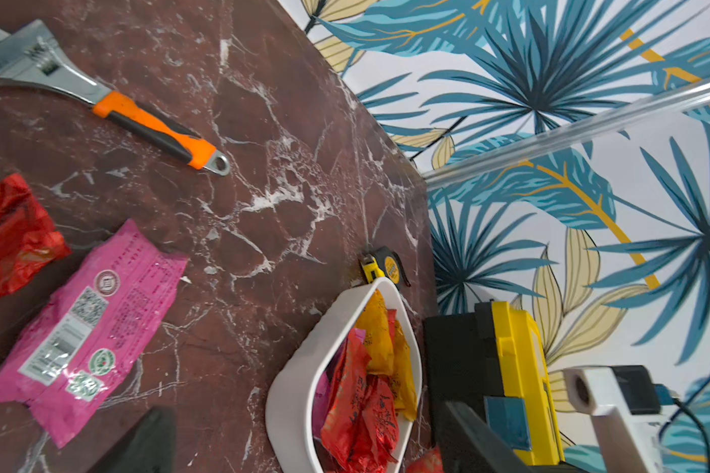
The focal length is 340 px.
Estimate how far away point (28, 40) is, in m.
0.218
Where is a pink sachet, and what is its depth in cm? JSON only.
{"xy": [76, 352], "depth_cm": 19.0}
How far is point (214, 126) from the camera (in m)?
0.348
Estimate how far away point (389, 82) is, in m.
0.669
